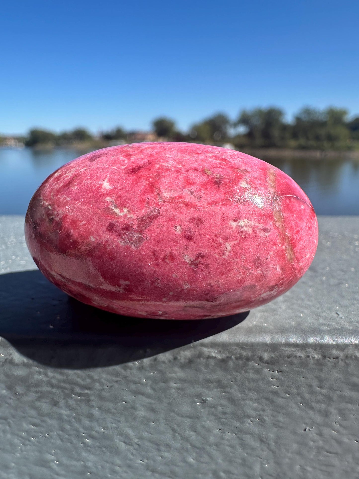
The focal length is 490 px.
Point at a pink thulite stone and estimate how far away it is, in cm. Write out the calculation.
Pixel: (171, 231)
Edges: (25, 226), (317, 236)
Apparent size = √((317 - 25)² + (236 - 226)²) = 292 px
Physical size ≈ 6.3 cm
Distance = focal length · physical size / apparent size = 490 · 6.3 / 292 = 10.6 cm
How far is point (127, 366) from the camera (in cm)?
10.6
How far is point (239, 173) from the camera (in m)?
0.11
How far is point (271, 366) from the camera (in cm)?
10.6
